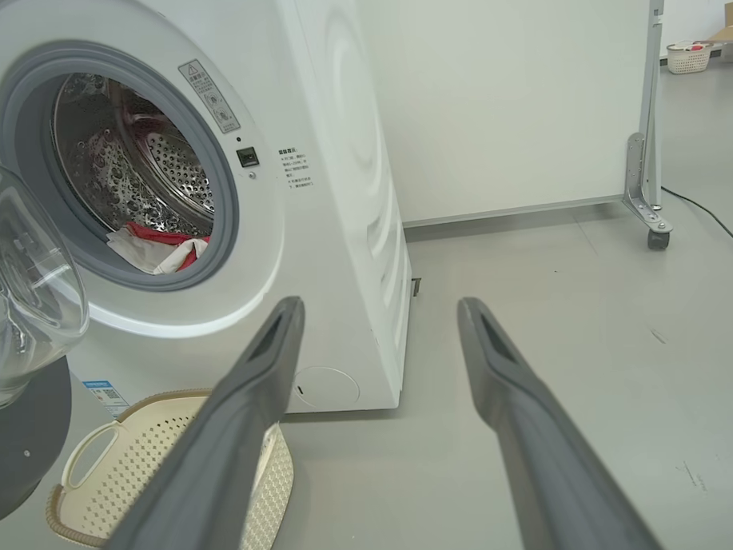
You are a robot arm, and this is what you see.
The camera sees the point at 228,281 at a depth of 57.0cm.
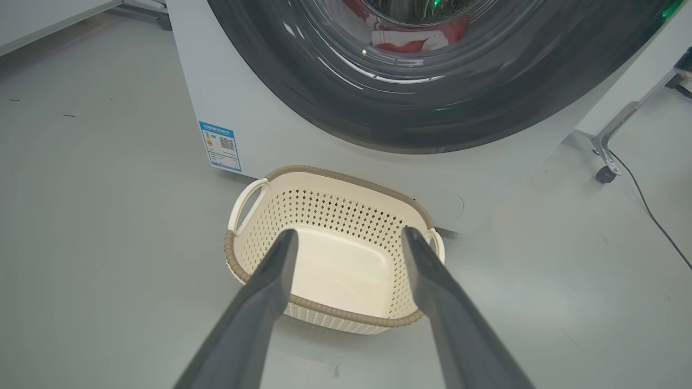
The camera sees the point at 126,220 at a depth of 42.0cm.
